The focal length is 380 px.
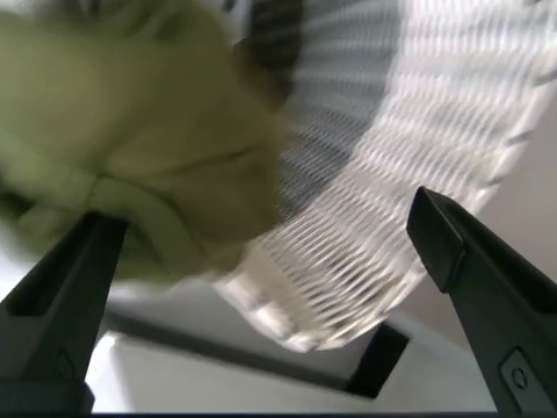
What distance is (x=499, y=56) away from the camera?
0.308 metres

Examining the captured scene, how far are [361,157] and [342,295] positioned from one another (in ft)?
0.486

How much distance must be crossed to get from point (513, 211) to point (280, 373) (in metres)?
0.630

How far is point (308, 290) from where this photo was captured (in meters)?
0.323

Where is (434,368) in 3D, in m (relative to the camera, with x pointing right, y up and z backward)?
(0.372, -0.383, -0.935)

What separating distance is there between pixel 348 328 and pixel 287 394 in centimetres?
62.9

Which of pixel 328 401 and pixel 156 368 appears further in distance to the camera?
pixel 328 401

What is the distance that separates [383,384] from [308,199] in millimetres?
799

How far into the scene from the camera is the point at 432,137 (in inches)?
13.57

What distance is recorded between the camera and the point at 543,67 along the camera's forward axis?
11.28 inches

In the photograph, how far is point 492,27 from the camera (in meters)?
0.310

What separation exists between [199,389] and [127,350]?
6.39 inches

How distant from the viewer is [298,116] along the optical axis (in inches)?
18.88

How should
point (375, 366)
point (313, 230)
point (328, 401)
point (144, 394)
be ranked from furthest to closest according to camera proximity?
point (375, 366), point (328, 401), point (144, 394), point (313, 230)

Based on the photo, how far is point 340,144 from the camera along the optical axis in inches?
16.55

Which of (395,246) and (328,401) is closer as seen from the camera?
(395,246)

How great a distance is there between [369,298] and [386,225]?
0.221 ft

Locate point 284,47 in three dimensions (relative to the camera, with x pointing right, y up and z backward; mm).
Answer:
(7, 219, -510)

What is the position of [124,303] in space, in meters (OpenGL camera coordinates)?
(-0.280, -0.172, -0.658)

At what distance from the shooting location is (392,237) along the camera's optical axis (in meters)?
0.330

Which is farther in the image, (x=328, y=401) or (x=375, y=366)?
(x=375, y=366)

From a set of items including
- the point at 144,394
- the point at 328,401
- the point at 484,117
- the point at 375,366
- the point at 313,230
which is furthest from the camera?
the point at 375,366

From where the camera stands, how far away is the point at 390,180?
36.0 cm
